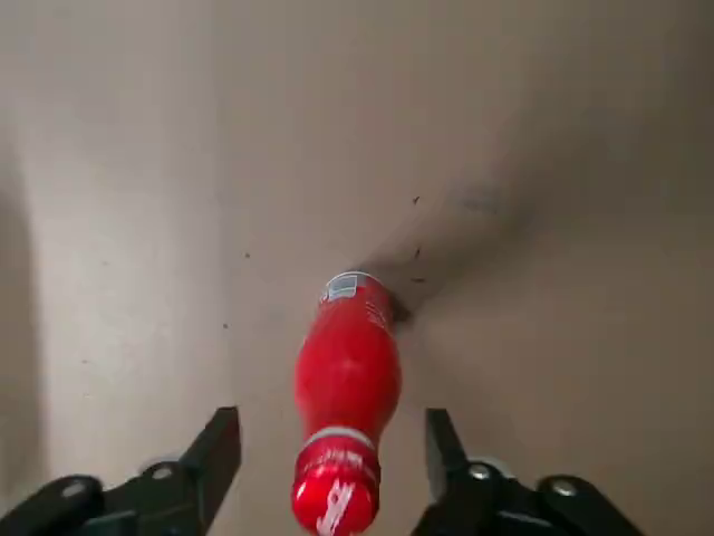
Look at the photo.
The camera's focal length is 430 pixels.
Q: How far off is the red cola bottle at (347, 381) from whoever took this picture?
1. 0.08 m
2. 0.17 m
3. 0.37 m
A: 2
